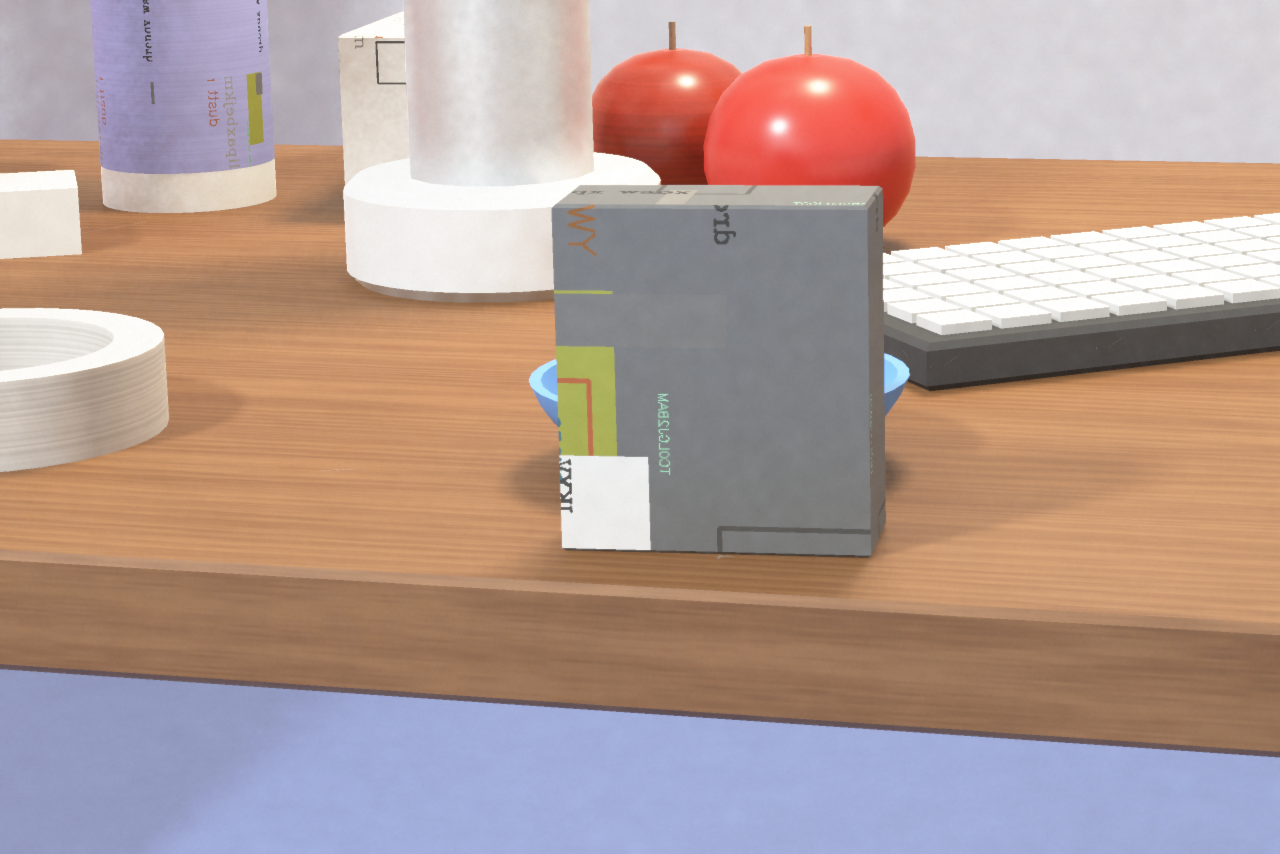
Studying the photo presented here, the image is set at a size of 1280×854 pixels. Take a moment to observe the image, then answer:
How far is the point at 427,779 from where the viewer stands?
133.99 inches

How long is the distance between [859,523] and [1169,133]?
2772 mm

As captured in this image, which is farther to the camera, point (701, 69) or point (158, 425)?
point (701, 69)

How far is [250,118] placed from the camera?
1.279m

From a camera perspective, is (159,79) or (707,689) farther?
(159,79)

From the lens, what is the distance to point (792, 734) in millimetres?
3513

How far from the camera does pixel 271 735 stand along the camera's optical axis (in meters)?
3.554

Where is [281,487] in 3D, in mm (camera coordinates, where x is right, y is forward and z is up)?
(-91, 851, -15)

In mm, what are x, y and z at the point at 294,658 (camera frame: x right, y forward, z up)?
(-81, 780, -54)

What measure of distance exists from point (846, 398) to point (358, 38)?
49.9 cm

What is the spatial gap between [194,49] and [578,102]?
219 millimetres

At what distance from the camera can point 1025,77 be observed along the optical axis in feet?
11.521

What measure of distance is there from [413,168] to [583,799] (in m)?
2.268

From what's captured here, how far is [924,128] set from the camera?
3.560 metres

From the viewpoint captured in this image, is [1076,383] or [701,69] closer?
[1076,383]

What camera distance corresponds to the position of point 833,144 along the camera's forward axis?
1117mm

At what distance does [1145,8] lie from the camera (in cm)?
345.5
